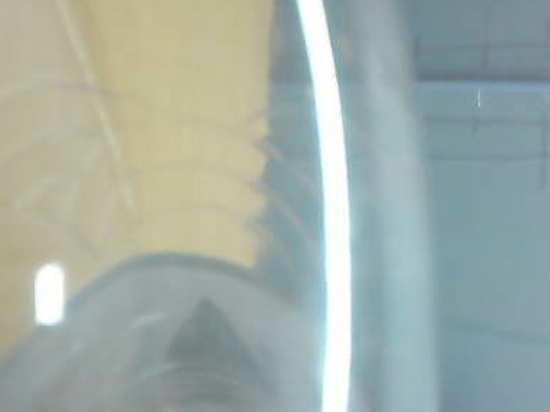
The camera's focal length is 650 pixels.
From the camera's point of view, is pixel [461, 35] more than 300 centimeters away? -> No.
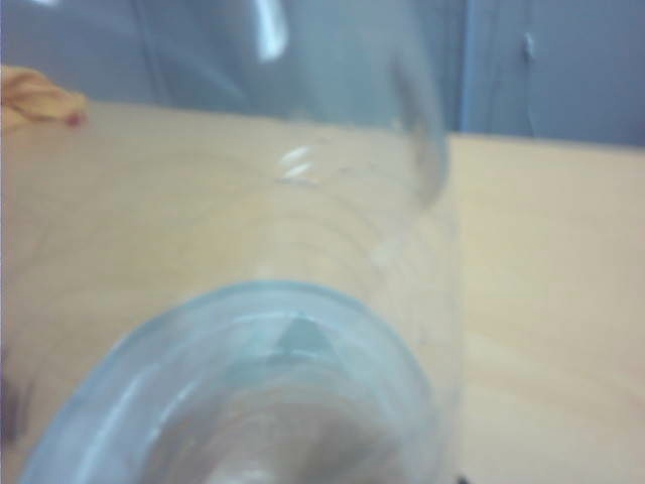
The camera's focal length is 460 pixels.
From the camera's point of view, is pixel [509, 196] more than 100 centimeters away? -> No.
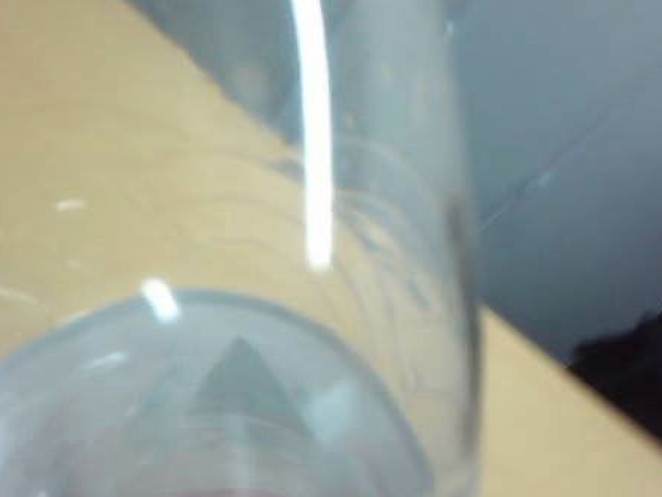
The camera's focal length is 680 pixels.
From the camera's point of view, is pixel [638, 407] more than 60 centimeters away? -> Yes.
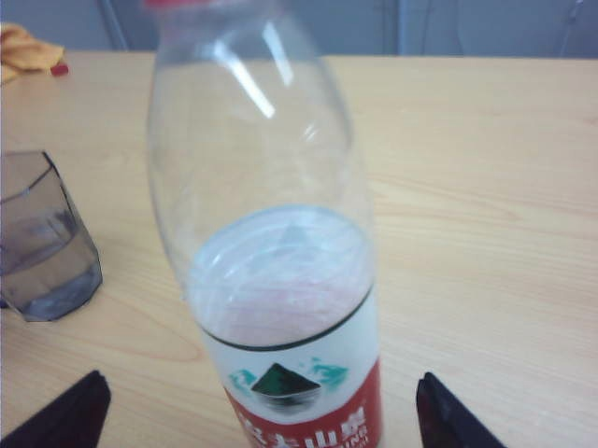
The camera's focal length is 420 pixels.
From the camera's point of view, is pixel [116, 35] more than 300 centimeters away? -> No.
